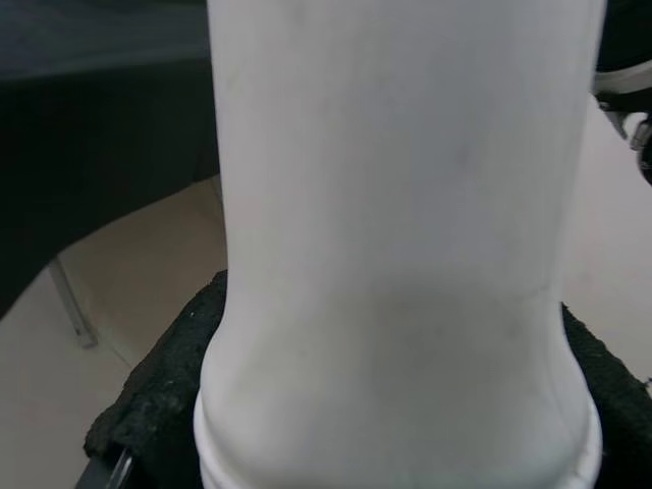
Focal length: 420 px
**Question:** What's the distance to point x=427, y=178 from the camera position? No need to be exact. Tell me briefly.
**Answer:** 54 mm from the camera.

**Question:** Tell me how far it is between point x=406, y=209 and point x=225, y=369. No need to be exact. Tell me briefly.
**Answer:** About 35 mm apart.

**Question:** How far into the scene is point x=225, y=369, counting from the camera? No need to be exact. Tell me briefly.
**Answer:** Approximately 60 mm.

**Question:** Distance from camera to point x=510, y=153: does it exceed 120 mm? Reply YES or NO.
**Answer:** NO

**Question:** Please report the distance between the lens and point x=619, y=382. No need to be exact. Tell me briefly.
**Answer:** Roughly 61 mm from the viewpoint.

**Question:** From the camera, how far is point x=494, y=105? No need to be exact. Tell me briefly.
**Answer:** Approximately 52 mm.

